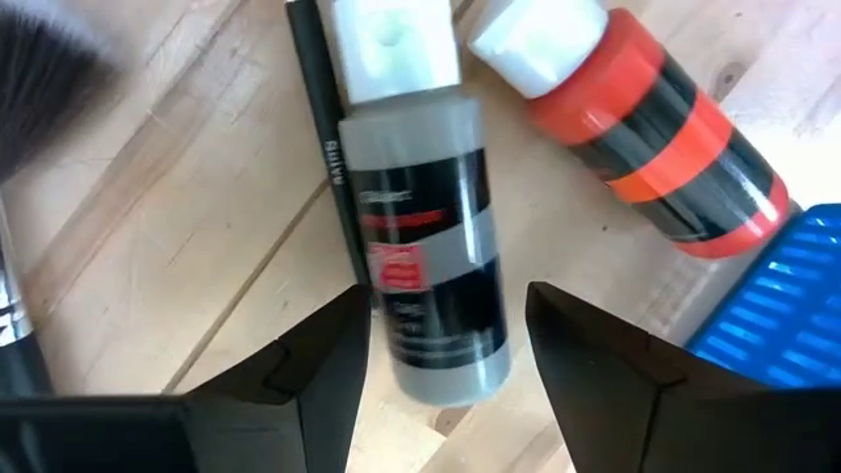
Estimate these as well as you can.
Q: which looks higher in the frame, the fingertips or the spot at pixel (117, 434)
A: the fingertips
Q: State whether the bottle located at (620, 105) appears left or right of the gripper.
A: right
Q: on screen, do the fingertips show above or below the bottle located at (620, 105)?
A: below
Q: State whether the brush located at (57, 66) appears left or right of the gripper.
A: left
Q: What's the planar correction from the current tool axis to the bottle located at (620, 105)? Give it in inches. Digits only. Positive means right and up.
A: [1.5, 1.9]
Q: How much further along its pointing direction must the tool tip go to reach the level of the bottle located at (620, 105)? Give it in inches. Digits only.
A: 0.4
